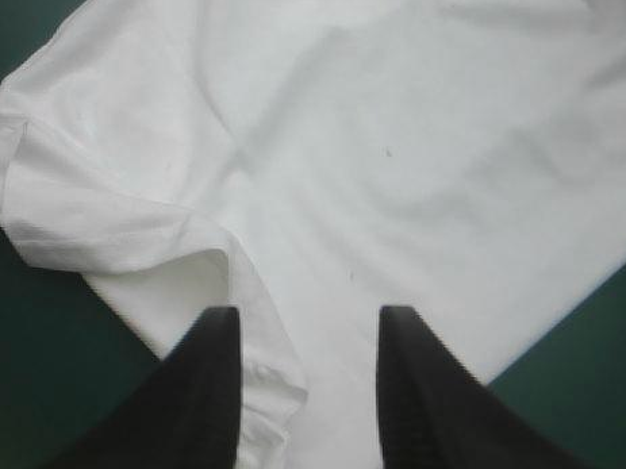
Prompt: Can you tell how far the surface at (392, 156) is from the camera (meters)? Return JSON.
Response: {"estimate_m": 0.388}

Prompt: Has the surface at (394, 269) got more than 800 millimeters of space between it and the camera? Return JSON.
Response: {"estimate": false}

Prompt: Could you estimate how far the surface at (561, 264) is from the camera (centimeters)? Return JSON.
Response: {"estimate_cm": 39.1}

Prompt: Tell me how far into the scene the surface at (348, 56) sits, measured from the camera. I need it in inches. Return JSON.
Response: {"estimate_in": 15.7}

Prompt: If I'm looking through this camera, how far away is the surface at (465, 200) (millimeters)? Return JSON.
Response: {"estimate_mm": 389}

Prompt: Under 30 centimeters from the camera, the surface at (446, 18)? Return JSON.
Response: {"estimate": false}

